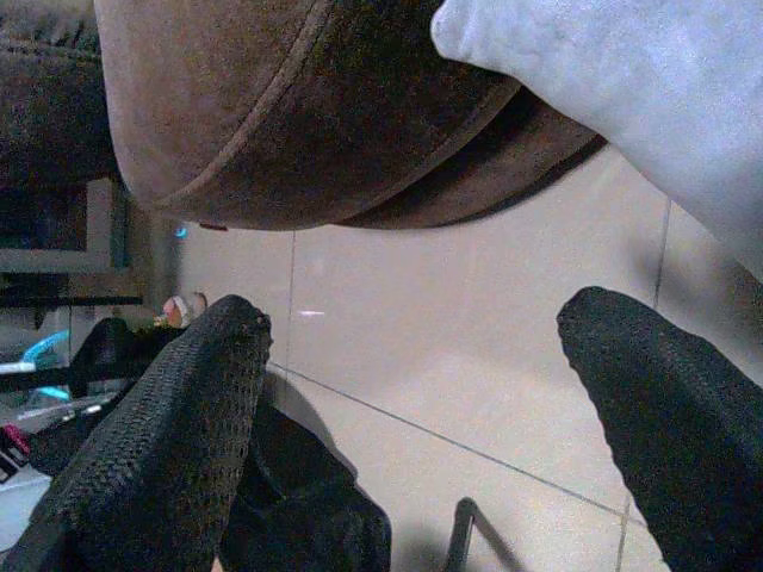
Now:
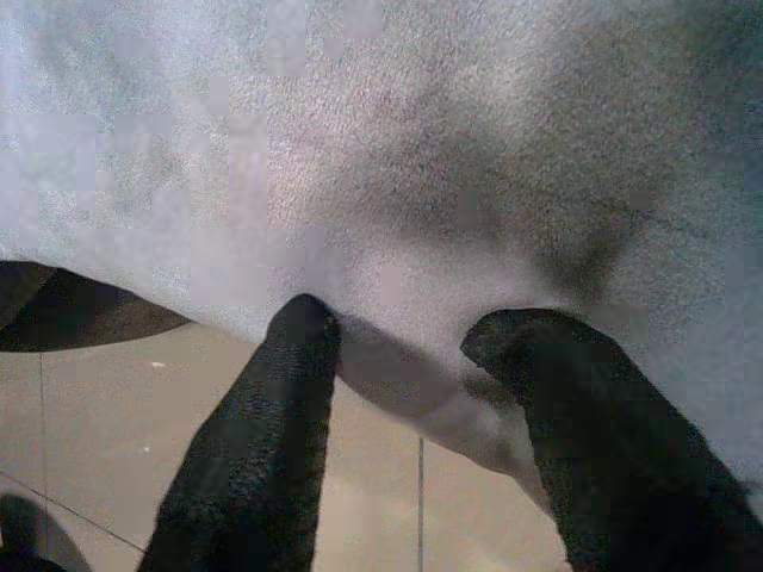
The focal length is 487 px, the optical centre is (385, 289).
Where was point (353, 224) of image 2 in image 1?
out of view
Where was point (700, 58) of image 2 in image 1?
out of view
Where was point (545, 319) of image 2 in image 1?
out of view
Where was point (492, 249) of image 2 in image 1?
out of view
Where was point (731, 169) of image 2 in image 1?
out of view
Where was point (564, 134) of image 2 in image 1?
out of view
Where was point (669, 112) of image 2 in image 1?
out of view
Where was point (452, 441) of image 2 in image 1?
out of view
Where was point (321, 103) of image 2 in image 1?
out of view
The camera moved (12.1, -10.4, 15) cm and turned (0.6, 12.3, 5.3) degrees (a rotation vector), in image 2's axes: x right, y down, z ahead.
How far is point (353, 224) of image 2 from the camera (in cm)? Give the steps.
Match in image 1: out of view, so can't triangulate
Estimated depth ~ 9.3 cm
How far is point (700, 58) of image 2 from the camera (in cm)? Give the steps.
Match in image 1: out of view, so can't triangulate
Estimated depth ~ 6.0 cm
